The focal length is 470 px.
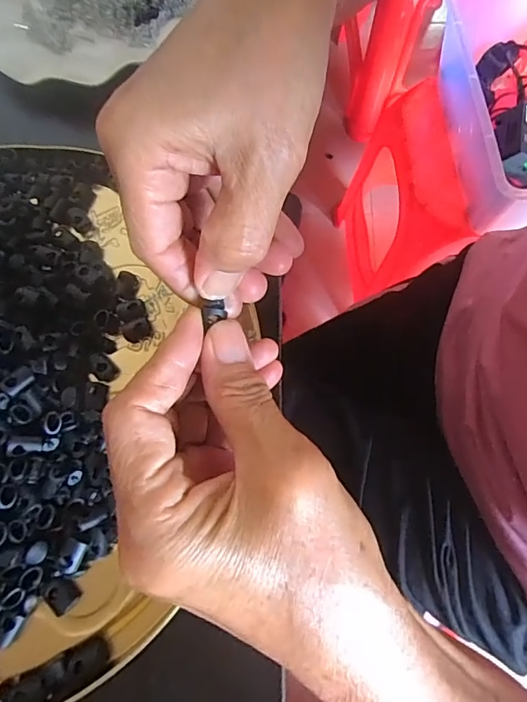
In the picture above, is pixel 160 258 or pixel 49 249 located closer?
pixel 160 258

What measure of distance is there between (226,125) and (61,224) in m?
0.187

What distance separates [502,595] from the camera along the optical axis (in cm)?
34.9

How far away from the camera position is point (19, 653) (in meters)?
0.255

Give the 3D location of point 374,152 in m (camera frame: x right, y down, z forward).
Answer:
(0.183, -0.330, 0.730)

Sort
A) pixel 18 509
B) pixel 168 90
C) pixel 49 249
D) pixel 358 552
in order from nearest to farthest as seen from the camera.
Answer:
pixel 168 90 < pixel 358 552 < pixel 18 509 < pixel 49 249

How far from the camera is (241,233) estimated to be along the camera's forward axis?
157mm

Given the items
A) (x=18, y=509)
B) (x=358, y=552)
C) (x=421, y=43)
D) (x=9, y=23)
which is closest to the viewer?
(x=358, y=552)

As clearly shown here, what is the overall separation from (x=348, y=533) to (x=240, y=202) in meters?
0.112

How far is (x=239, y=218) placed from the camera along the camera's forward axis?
15.6cm

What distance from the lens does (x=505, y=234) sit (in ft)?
1.362

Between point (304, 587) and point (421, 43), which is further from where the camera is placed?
point (421, 43)

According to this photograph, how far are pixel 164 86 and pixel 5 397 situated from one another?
179 millimetres

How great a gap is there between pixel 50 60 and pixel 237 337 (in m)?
0.280

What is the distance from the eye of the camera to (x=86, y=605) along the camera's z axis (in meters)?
0.257

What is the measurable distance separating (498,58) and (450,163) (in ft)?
0.504

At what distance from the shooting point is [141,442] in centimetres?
15.8

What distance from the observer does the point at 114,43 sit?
31.7cm

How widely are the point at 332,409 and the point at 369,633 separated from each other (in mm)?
265

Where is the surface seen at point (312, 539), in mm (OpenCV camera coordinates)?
(16, 55, 154)

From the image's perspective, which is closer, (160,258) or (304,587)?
(304,587)

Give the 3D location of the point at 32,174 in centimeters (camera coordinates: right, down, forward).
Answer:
(-14.7, -11.5, 29.7)

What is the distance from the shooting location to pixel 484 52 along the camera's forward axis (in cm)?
55.6
